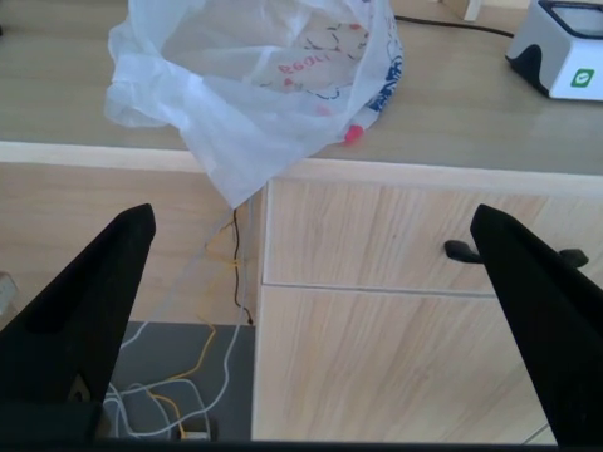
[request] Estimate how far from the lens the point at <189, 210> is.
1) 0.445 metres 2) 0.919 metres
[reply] 2)
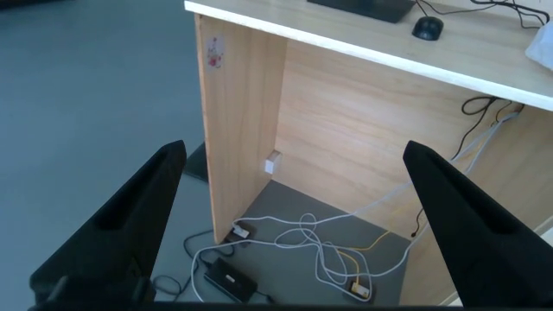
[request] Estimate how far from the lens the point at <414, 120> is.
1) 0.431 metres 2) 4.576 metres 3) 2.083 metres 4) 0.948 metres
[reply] 4)
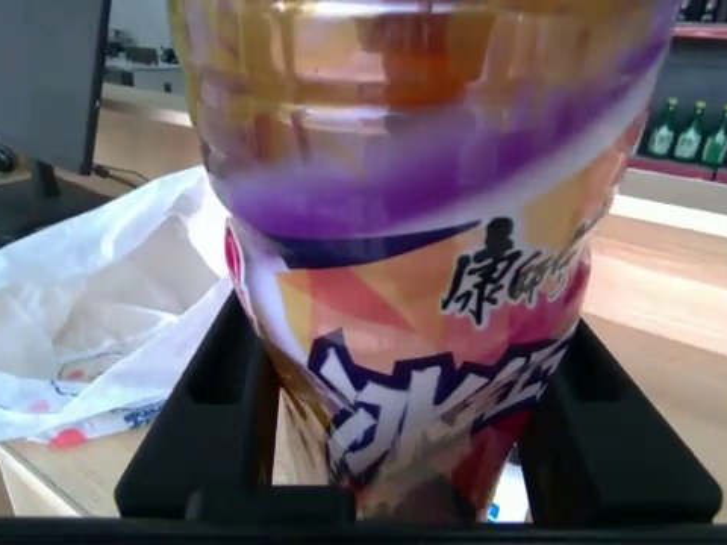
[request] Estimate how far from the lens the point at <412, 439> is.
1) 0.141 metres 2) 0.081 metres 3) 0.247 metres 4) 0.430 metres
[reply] 2)
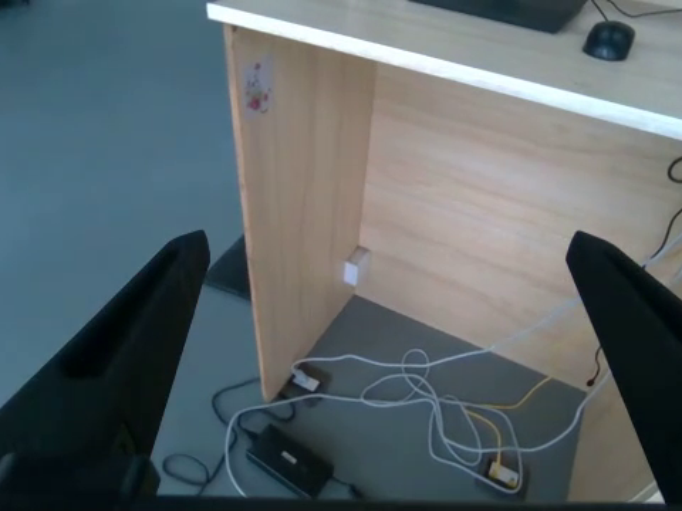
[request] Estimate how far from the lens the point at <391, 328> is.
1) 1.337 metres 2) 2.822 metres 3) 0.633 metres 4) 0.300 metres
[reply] 1)
